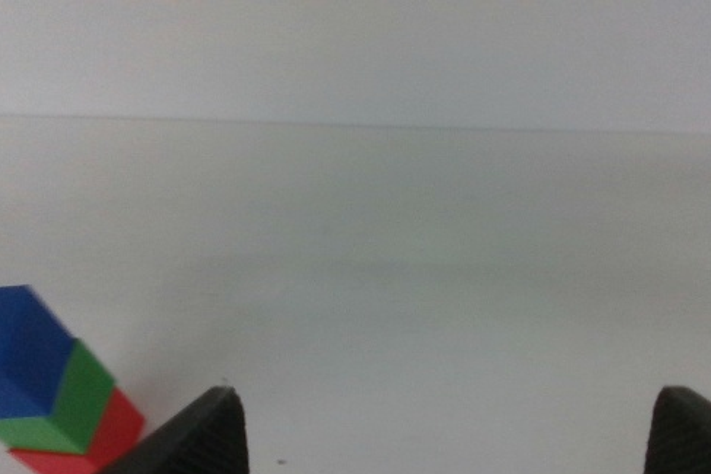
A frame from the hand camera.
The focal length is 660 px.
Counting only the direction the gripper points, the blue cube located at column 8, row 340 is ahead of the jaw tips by 0.185 meters.
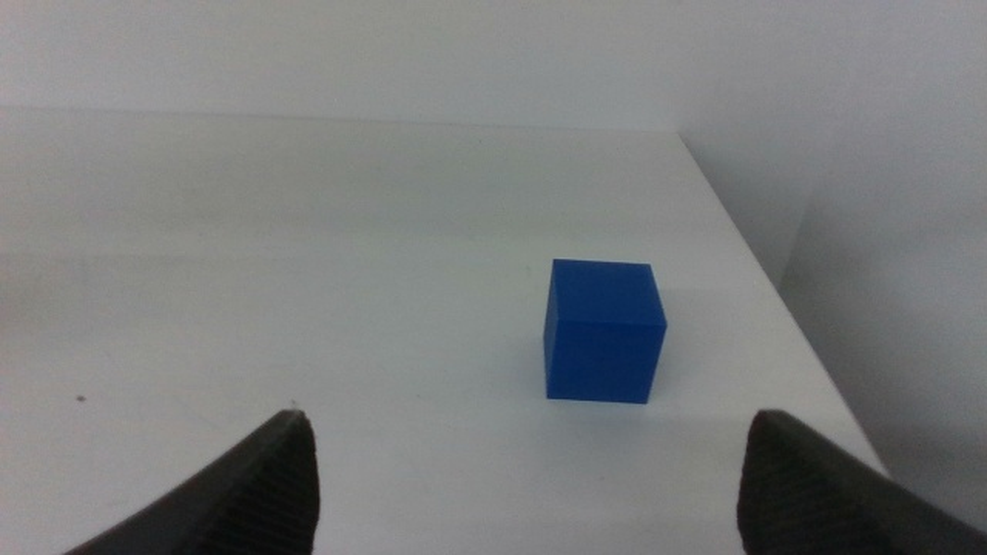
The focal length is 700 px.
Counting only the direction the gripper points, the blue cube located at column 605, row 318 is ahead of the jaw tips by 0.182 meters.
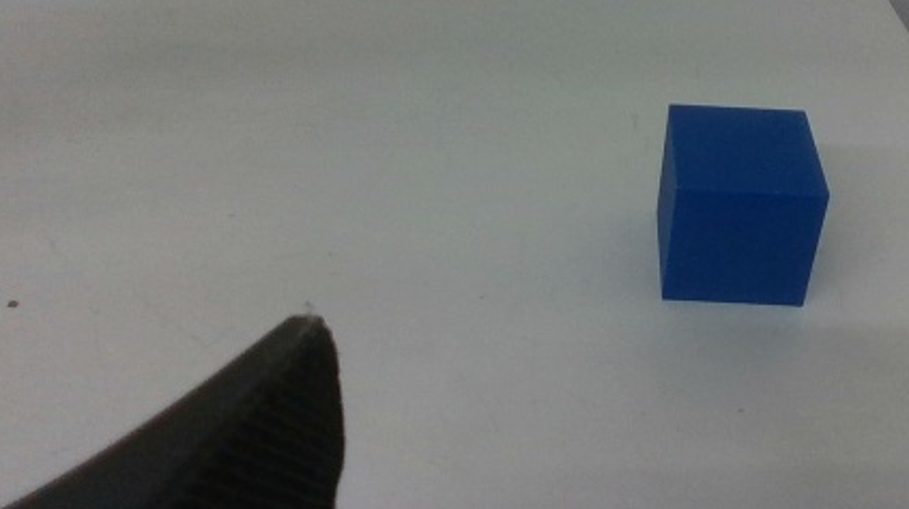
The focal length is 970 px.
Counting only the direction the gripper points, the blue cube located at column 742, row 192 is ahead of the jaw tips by 0.180 meters.
